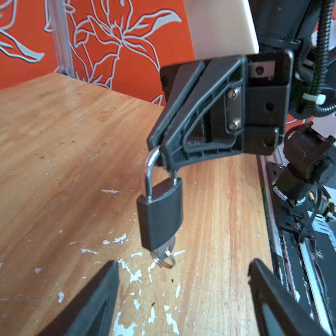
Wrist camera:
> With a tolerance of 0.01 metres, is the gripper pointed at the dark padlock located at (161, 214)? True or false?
false
